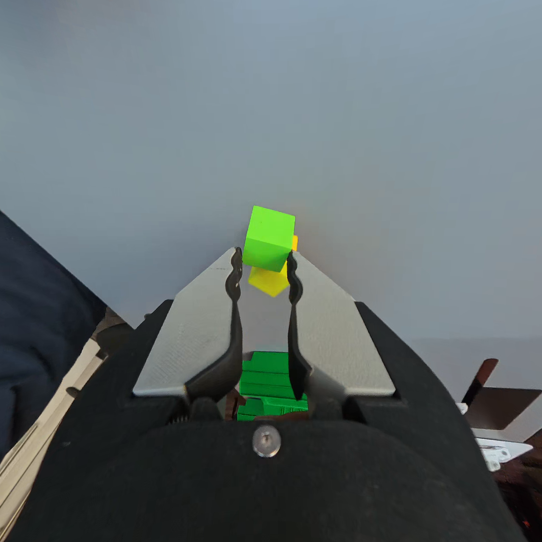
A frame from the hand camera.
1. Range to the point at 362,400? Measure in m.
0.062 m.
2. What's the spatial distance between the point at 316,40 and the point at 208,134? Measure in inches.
3.6 in.
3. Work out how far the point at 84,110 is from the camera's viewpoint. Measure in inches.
7.5 in.
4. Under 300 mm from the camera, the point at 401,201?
Yes.
